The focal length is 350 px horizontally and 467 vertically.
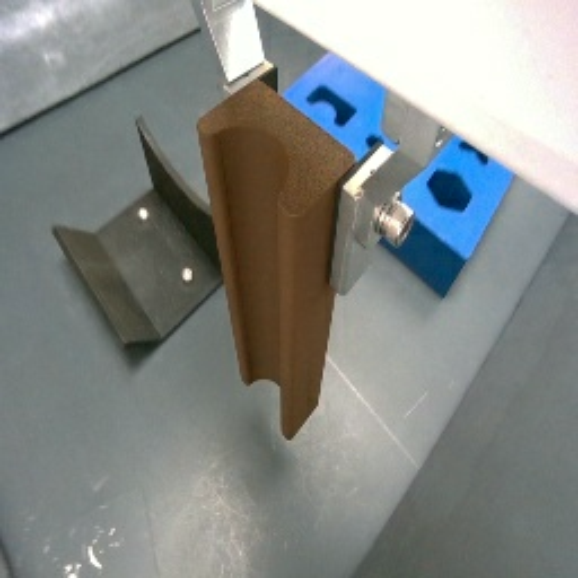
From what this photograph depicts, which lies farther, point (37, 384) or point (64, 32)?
point (64, 32)

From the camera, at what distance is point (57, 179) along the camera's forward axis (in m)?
0.39

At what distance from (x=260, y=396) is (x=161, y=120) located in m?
0.29

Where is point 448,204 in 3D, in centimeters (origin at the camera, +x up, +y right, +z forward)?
(6.7, 17.4, 36.9)

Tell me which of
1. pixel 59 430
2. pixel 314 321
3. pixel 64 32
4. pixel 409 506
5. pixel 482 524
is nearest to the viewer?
pixel 314 321

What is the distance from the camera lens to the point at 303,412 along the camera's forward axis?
21.6 cm

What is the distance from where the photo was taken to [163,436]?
0.923ft

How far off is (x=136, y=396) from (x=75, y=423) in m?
0.05

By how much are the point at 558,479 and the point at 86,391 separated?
1.128 feet

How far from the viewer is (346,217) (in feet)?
0.35

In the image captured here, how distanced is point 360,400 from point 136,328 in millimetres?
194

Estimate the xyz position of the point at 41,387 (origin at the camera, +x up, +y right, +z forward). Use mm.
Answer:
(-62, -202, 293)

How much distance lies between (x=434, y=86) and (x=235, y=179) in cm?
8.2

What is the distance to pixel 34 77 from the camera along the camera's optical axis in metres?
0.41

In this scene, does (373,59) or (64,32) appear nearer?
(373,59)

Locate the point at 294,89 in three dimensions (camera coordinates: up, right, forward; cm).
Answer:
(16.6, 1.4, 38.8)

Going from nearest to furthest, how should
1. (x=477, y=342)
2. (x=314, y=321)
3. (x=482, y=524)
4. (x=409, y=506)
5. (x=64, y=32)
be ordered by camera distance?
(x=314, y=321) → (x=482, y=524) → (x=409, y=506) → (x=477, y=342) → (x=64, y=32)

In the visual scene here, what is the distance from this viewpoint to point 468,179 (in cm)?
34.4

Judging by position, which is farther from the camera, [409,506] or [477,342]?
[477,342]

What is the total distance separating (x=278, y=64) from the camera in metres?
0.49

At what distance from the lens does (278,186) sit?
128 mm

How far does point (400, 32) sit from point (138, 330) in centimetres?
27.4

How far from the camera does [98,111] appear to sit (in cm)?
43.4
